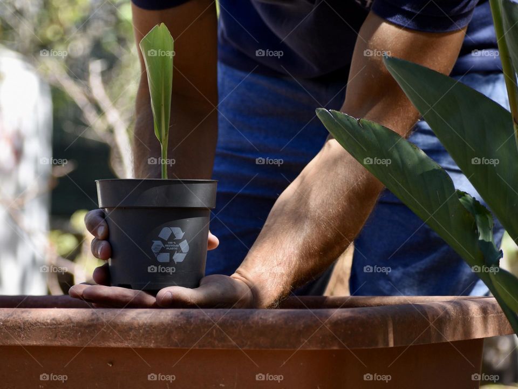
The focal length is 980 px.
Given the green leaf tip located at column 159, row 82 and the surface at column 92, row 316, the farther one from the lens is the green leaf tip located at column 159, row 82.
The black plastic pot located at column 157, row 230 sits 104.0cm from the camera.
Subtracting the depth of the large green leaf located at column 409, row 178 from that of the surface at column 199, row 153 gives 56.1cm.
